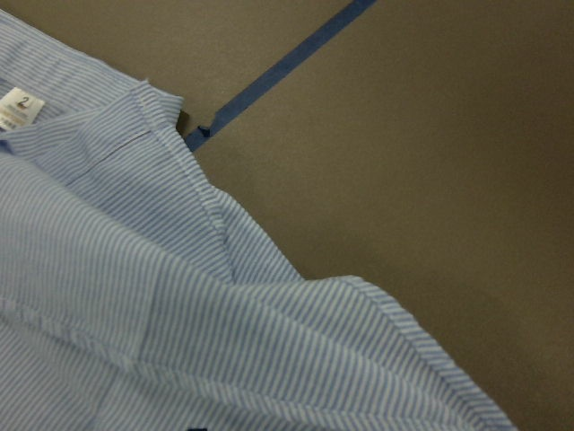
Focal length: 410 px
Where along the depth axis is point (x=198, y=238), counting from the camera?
7.2in
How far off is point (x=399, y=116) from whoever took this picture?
8.4in
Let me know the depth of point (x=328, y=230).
7.7in
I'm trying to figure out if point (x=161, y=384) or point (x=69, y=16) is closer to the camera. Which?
Point (x=161, y=384)
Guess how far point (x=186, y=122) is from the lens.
8.8in
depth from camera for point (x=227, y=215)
7.3in
